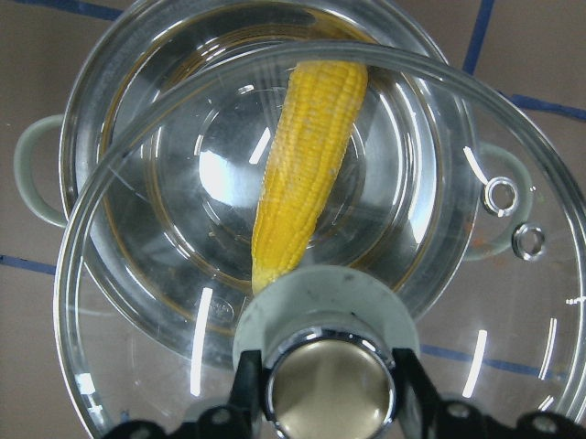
Which of point [440, 72] or the corn at [306, 174] is the shorter distance from the camera?
point [440, 72]
How far apart, point to point, are point [321, 347] and the corn at [306, 174] in cm?
16 centimeters
what is distance of point [321, 347] to the camera
[cm]
13 centimeters
Depth to point [512, 403], please. [cm]
42 centimeters
Point [569, 379] is how far from the camera in cm?
20 centimeters
What's the camera's distance to point [496, 414] in cm?
42 centimeters
